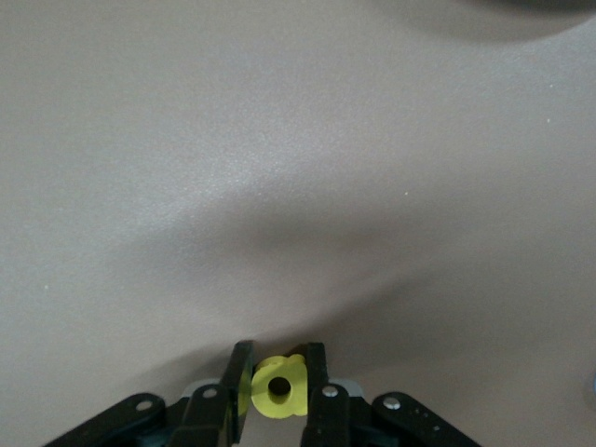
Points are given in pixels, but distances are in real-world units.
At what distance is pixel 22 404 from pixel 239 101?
0.160m

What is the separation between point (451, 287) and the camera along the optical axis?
16.0 centimetres

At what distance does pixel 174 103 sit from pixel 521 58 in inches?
5.95

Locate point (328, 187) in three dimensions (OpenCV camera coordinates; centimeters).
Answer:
(1.2, -1.7, 15.5)

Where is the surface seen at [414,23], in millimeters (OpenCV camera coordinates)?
(49, -87, 153)

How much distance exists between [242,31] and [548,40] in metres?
0.133

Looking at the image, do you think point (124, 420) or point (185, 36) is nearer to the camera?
point (124, 420)

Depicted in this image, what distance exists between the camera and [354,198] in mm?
156

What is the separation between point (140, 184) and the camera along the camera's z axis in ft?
0.497

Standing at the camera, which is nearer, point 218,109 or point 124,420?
point 124,420

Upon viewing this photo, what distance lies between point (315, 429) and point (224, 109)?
123 millimetres

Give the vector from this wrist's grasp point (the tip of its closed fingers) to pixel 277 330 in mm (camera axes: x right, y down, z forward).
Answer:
(0, -17, -7)

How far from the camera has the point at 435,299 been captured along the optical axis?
0.525 ft

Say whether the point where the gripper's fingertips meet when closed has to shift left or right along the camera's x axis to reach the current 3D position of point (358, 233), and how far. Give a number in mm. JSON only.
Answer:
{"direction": "right", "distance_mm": 36}

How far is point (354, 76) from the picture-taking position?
0.503 ft

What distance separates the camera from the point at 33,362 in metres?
0.153

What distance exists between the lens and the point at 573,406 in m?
0.166

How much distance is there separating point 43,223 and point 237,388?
107mm

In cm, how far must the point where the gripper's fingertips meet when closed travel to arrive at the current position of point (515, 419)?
11.2

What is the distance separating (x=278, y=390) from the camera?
0.506ft

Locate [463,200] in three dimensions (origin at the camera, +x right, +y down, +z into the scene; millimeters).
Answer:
(71, -12, 158)

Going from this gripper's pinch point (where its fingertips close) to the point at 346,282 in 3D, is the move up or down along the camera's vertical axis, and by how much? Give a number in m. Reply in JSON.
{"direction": "up", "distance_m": 0.038}

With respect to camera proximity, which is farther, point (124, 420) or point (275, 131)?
point (275, 131)

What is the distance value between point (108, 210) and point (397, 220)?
12.3cm

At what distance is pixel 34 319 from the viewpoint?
0.500 ft
